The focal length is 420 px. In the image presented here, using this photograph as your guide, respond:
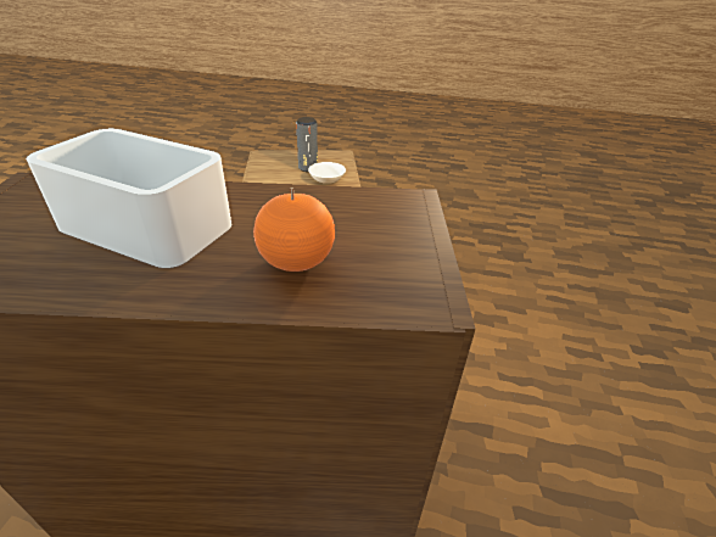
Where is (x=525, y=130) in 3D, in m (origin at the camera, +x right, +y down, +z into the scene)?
(0.965, -0.795, 2.436)

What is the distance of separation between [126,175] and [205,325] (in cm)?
23.1

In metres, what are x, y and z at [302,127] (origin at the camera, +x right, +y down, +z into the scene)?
(-0.140, -0.357, 1.058)

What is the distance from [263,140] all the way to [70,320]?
201.3cm

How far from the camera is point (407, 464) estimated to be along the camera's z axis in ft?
1.408

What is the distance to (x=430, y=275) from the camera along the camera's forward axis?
36.3 centimetres

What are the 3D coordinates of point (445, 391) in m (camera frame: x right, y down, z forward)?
(0.072, 0.102, 0.355)

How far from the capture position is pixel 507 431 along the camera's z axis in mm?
922

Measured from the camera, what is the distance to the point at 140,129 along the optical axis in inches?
88.07

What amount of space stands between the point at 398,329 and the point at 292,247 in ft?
0.331

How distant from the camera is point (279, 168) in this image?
3.763 ft

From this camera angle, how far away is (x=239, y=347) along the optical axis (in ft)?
1.071

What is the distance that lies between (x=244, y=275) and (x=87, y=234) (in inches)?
6.08

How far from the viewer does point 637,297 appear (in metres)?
1.295

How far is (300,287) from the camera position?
0.344 meters

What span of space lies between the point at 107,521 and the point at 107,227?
40.6 cm

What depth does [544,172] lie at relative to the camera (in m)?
1.993
